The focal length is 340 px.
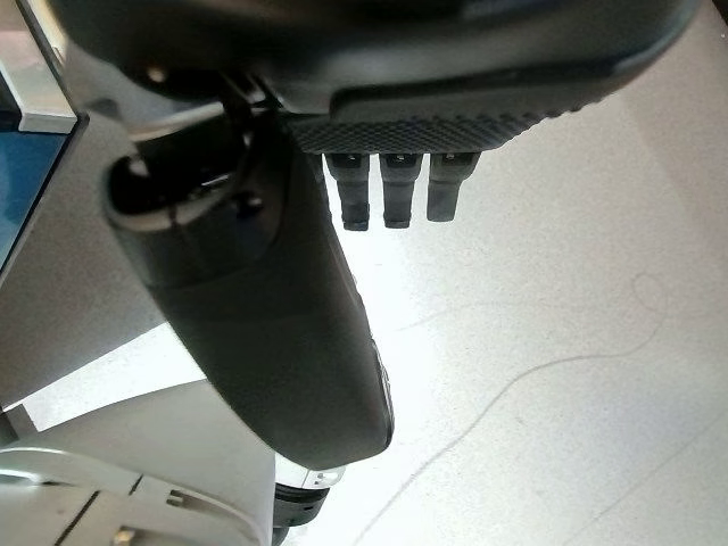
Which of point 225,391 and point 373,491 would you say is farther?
point 373,491

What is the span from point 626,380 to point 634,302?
15.6cm

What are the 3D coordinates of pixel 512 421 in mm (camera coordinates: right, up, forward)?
(275, -257, 639)

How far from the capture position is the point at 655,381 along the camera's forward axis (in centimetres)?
67.7

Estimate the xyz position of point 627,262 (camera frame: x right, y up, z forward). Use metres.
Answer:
(0.529, 0.042, 0.693)

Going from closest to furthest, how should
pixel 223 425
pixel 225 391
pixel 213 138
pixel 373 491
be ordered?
pixel 213 138, pixel 225 391, pixel 223 425, pixel 373 491

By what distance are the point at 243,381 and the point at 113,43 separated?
5.8cm

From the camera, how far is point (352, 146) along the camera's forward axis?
0.084 meters

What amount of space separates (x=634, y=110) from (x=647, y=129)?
4.8 centimetres

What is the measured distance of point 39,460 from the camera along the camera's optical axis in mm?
95

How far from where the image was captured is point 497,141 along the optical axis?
78mm

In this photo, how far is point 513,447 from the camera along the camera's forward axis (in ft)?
2.083

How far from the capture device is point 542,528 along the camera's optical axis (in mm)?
629

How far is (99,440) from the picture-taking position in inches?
4.41

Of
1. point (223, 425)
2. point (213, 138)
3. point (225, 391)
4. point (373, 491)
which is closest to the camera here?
point (213, 138)

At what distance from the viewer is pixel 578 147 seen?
0.703 metres

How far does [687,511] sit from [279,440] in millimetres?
966

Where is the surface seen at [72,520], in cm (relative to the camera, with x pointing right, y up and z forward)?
(-6.9, -5.6, 8.0)

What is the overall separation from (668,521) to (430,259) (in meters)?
0.690

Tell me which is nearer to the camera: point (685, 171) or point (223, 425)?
point (223, 425)

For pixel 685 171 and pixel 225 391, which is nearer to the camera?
pixel 225 391

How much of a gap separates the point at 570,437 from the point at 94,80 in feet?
2.631

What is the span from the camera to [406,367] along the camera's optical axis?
62.9 cm
